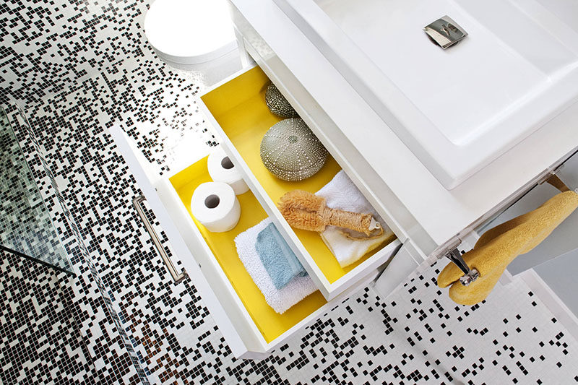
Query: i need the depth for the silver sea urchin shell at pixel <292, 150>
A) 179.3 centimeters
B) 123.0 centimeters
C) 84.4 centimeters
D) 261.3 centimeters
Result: B
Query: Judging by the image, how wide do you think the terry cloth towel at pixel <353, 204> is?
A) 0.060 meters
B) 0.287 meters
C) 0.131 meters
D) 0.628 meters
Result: C
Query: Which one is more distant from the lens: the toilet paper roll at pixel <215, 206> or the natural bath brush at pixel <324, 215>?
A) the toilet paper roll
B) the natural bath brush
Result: A
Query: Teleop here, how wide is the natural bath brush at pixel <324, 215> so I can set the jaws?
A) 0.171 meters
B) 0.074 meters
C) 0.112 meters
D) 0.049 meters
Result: B
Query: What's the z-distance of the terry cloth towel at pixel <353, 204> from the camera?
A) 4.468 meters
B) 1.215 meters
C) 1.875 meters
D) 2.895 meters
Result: B
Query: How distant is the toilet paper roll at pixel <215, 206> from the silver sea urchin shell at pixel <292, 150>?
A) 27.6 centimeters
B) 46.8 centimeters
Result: A
